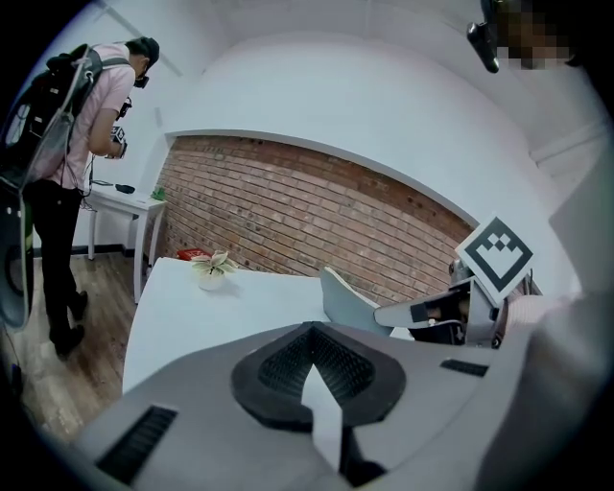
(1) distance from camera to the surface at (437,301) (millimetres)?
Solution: 111 millimetres.
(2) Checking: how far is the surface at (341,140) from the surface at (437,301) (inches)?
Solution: 33.5 inches.
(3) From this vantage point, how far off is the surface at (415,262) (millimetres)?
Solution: 761 millimetres.
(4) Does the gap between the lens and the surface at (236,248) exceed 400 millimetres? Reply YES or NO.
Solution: YES.
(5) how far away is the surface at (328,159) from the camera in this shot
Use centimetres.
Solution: 82.5 centimetres.
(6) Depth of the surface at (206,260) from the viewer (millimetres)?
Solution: 258 millimetres.
